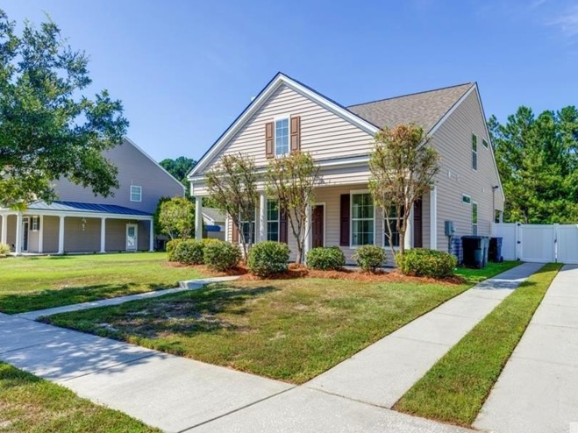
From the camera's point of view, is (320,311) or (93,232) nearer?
(320,311)

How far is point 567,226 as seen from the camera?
616 inches

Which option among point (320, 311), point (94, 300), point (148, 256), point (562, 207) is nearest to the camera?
point (320, 311)

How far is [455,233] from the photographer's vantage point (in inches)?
541

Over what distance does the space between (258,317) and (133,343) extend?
1853mm

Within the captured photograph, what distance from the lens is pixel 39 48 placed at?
29.0 feet

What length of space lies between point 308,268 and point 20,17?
8.89 m

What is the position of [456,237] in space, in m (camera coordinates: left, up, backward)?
(-6.18, -0.76, -13.78)

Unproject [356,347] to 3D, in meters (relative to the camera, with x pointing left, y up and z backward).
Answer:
(-0.85, -1.64, -4.74)

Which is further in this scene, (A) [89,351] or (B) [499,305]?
(B) [499,305]

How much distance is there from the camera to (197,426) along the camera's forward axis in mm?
2916

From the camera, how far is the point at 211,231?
3656 centimetres

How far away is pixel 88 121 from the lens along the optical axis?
868 centimetres

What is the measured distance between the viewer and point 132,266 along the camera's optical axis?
15.3 meters

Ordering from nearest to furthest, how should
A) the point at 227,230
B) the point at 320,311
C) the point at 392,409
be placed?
the point at 392,409, the point at 320,311, the point at 227,230

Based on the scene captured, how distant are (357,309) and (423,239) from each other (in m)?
6.57

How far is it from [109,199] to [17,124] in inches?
923

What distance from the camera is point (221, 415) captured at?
3.08m

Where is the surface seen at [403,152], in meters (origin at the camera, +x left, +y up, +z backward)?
(-2.97, 1.67, -9.88)

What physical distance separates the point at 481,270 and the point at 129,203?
1003 inches

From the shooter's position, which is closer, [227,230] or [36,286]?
[36,286]

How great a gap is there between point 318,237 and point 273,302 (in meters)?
7.54

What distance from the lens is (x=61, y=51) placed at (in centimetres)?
911
